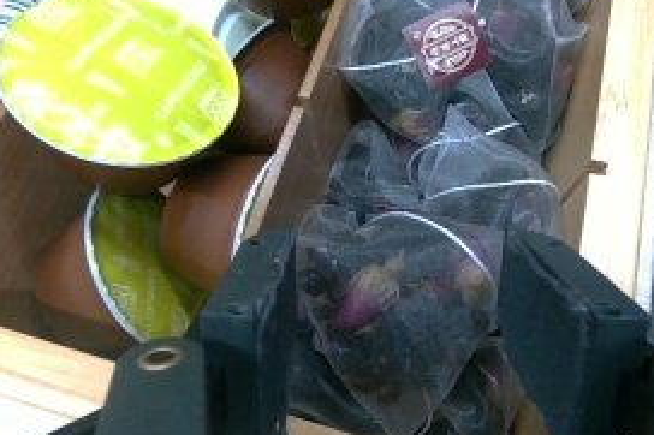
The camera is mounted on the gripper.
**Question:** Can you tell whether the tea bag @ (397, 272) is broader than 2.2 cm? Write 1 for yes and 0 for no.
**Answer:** 1

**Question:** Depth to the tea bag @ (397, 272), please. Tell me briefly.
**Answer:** The tea bag @ (397, 272) sits about 11.4 cm away.

